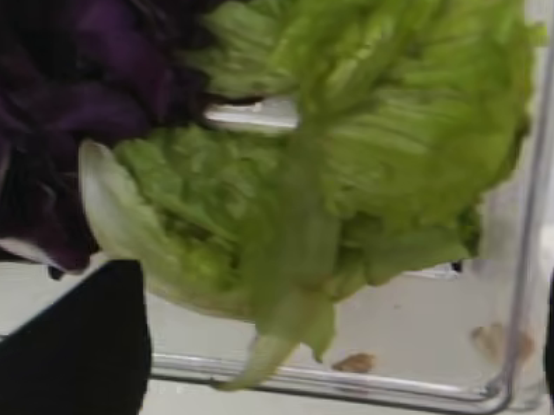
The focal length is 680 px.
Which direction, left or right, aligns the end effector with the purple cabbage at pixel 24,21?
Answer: left
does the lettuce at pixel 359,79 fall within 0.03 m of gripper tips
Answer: no
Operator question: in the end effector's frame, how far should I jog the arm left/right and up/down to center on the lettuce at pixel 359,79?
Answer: right: 0.003 m, up: 0.024 m
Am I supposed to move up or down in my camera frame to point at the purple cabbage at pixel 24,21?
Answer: up
